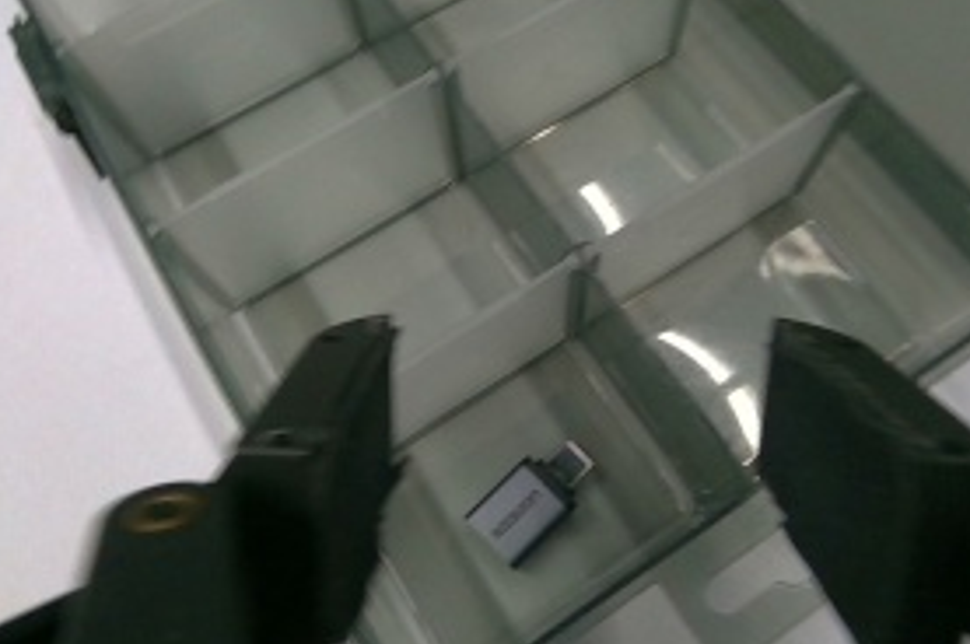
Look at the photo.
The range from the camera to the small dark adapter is 15.3 cm.
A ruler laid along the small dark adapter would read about 2.6 cm.
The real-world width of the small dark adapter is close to 1.4 cm.
